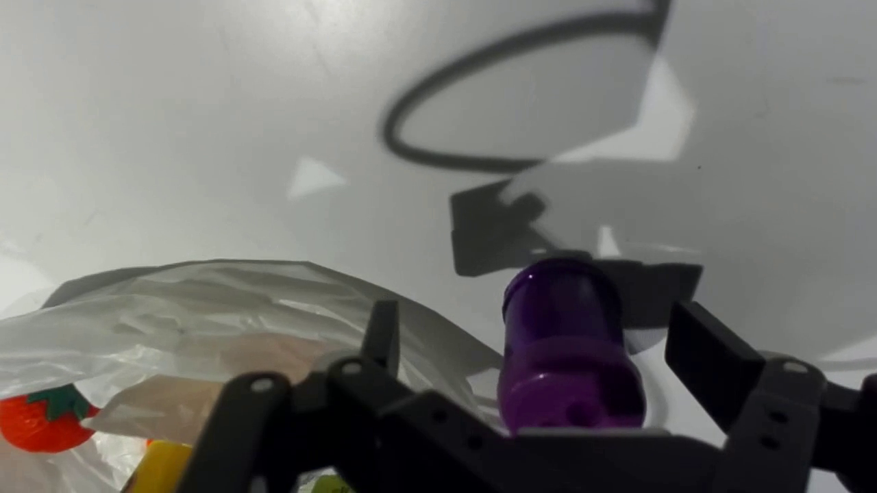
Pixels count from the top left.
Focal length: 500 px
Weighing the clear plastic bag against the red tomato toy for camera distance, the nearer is the clear plastic bag.
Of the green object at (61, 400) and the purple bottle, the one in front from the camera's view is the purple bottle.
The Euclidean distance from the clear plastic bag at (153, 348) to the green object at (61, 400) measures 0.106 meters.
